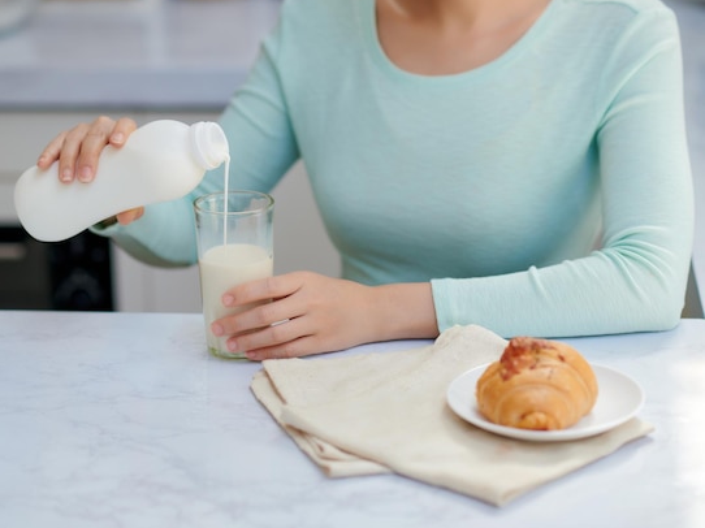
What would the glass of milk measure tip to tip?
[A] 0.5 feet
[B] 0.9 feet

[A]

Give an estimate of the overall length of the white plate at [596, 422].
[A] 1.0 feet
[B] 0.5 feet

[B]

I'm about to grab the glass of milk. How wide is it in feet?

0.2 feet.

